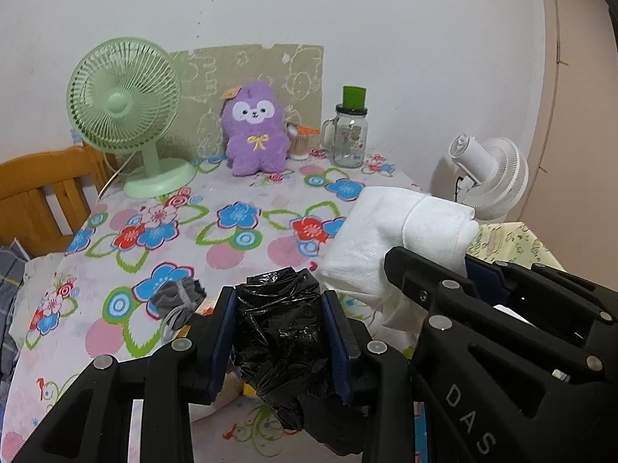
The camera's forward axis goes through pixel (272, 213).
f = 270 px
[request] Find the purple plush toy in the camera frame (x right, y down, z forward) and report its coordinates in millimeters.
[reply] (-39, -171, 547)
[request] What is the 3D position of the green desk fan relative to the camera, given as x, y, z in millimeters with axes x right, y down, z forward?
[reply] (-251, -219, 345)
